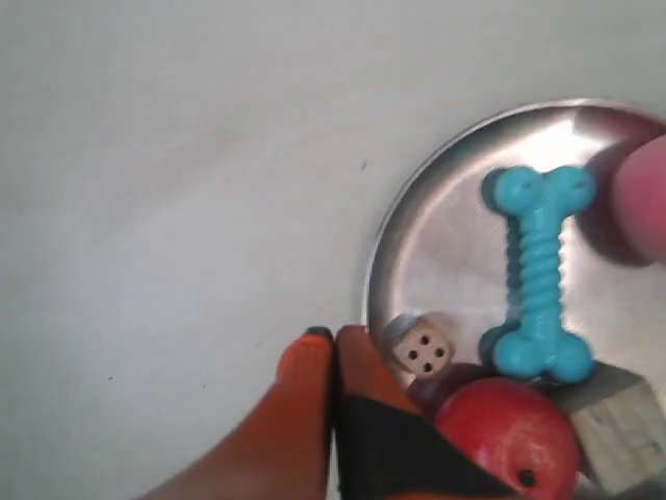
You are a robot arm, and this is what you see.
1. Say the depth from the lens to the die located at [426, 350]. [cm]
31.3 centimeters
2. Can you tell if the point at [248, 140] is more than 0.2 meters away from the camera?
yes
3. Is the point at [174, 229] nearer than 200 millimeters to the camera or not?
no
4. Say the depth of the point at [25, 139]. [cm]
36.3 centimeters
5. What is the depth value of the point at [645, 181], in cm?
30.1 centimeters
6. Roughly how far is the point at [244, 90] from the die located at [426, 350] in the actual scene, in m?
0.212 meters
